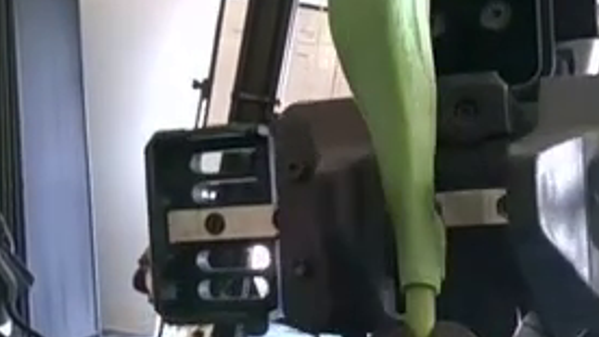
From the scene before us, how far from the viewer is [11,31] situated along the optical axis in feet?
11.020

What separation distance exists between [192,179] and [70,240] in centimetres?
360.9

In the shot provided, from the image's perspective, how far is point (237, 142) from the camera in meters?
0.197

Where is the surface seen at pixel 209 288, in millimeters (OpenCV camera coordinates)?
(-24, 33, 198)

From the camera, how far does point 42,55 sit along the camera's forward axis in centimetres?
351.4

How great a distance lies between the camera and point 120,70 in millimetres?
3853

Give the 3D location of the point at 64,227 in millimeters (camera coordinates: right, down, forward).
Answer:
(-1145, 294, 3592)

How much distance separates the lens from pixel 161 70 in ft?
12.542

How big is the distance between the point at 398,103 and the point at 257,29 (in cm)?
55.7

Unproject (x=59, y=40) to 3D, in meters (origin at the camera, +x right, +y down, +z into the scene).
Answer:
(-1.149, -0.611, 3.625)

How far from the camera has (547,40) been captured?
192 millimetres

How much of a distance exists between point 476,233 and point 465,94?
0.126 feet

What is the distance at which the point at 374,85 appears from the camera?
0.380 feet

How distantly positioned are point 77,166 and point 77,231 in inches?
12.87

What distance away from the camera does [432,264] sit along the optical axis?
0.364 ft

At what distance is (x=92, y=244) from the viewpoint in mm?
3777
